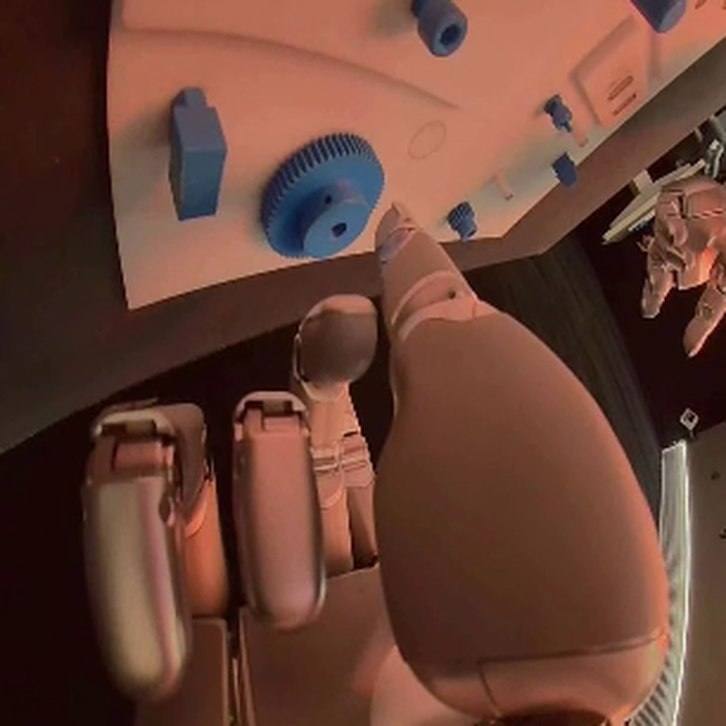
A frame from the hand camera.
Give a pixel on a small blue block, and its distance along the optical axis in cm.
<200, 150>, 6.8 centimeters
